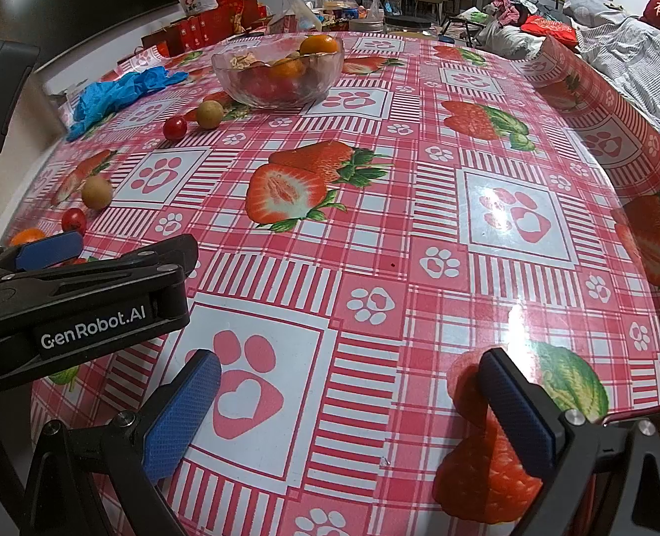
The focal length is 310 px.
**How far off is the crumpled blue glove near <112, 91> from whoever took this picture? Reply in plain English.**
From the look of it, the crumpled blue glove near <112, 91> is 30.5 cm from the camera.

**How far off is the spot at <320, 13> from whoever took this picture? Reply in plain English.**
From the look of it, the spot at <320, 13> is 78.7 cm from the camera.

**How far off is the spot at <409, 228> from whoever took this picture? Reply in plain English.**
From the look of it, the spot at <409, 228> is 15.1 cm from the camera.

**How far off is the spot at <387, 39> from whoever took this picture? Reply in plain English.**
From the look of it, the spot at <387, 39> is 39.3 cm from the camera.

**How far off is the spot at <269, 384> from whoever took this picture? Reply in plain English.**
From the look of it, the spot at <269, 384> is 10.9 cm from the camera.

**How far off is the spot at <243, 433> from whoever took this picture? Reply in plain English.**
From the look of it, the spot at <243, 433> is 9.8 cm from the camera.

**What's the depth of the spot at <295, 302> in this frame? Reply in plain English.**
Relative to the camera, the spot at <295, 302> sits at a depth of 13.0 cm.

